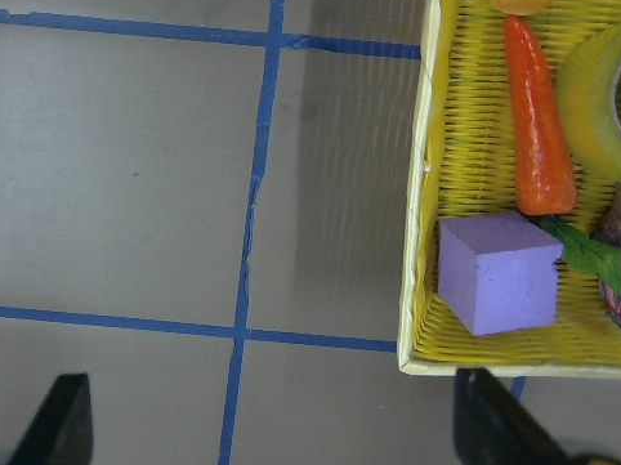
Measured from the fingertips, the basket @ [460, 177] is 12.9 inches away.
